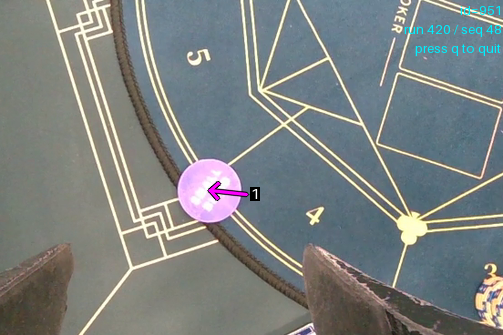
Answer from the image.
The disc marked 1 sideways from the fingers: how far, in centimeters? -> Right by 1.0 centimetres
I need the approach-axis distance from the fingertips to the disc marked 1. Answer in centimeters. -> 11.3 centimetres
